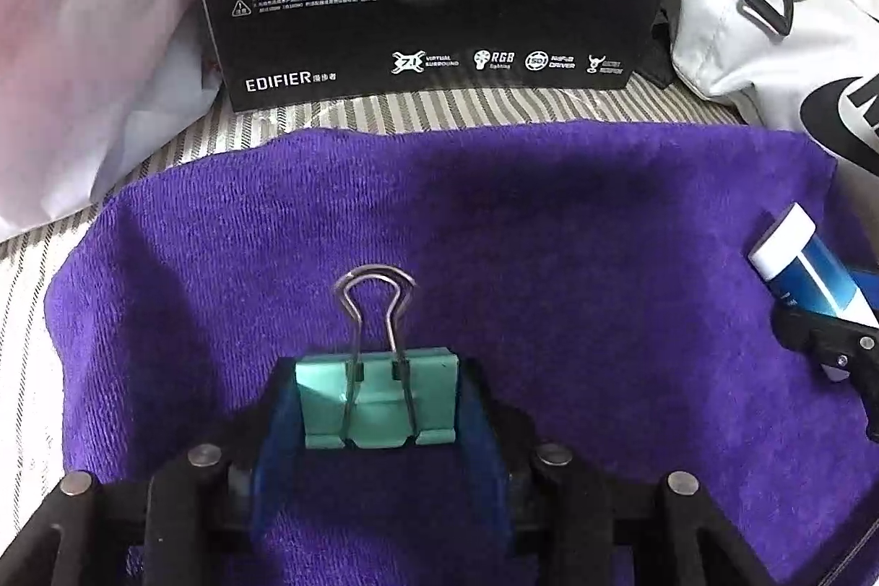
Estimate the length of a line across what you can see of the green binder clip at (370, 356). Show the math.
Physical size ≈ 3.9 cm
Opposite edges: (304, 357), (455, 355)
Size in the image = √((455 - 304)² + (357 - 355)²) = 151 px
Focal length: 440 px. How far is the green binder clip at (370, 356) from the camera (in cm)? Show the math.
Depth = focal length × physical size / size in the image = 440 × 3.9 / 151 = 11.4 cm
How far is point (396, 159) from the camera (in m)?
0.13
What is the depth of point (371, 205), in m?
0.14
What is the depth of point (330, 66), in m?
0.18
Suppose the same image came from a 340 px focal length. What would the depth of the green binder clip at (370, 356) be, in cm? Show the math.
Depth = focal length × physical size / size in the image = 340 × 3.9 / 151 = 8.8 cm
